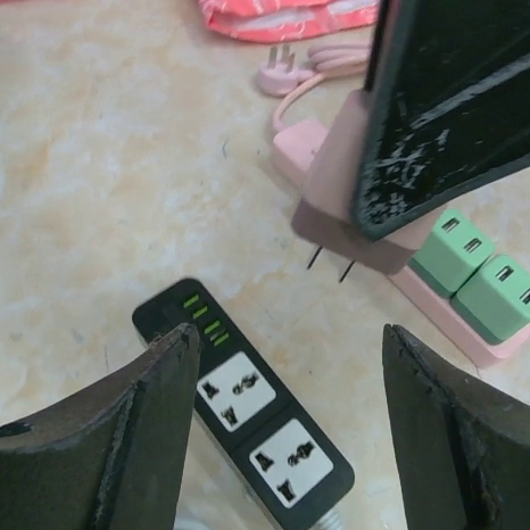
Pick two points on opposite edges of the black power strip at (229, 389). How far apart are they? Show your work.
Actual size: about 15.7 cm
Edge pixels: (155, 296), (328, 512)
Size in the image = sqrt((328 - 155)^2 + (512 - 296)^2) = 277 px
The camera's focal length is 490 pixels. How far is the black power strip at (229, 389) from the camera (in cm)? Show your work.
Depth = focal length * actual size / size in the image = 490 * 15.7 / 277 = 27.8 cm
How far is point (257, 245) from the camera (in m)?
0.362
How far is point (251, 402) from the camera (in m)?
0.275
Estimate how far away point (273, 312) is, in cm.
33.7
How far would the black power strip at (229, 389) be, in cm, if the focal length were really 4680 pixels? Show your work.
Depth = focal length * actual size / size in the image = 4680 * 15.7 / 277 = 265.3 cm
